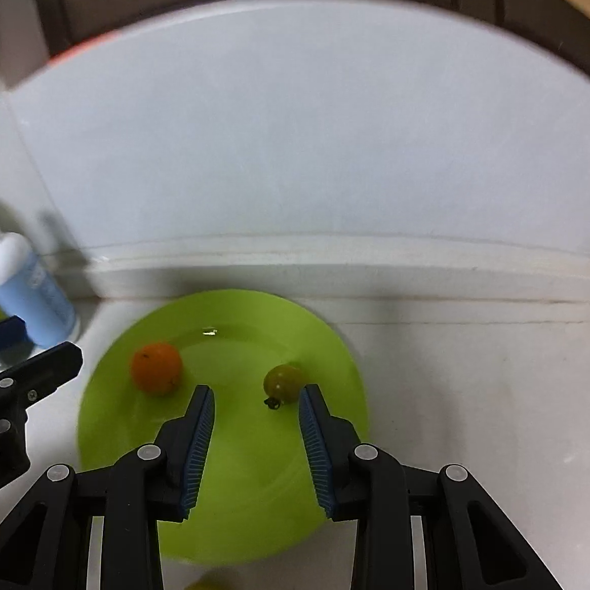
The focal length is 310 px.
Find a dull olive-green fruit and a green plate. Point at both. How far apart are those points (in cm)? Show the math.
Dull olive-green fruit: pixel (283, 382), depth ≈ 20.4 cm
Green plate: pixel (256, 508), depth ≈ 17.1 cm
Gap in the image plane ≈ 8.1 cm
Depth gap = 20.4 − 17.1 = 3.3 cm
Distance = √(gap in the image plane² + depth gap²) = √(8.1² + 3.3²) = 8.7 cm
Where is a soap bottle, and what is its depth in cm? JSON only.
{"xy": [11, 273], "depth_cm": 20.2}
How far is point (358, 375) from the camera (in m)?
0.21
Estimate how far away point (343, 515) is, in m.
0.06
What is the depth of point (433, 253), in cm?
23.9
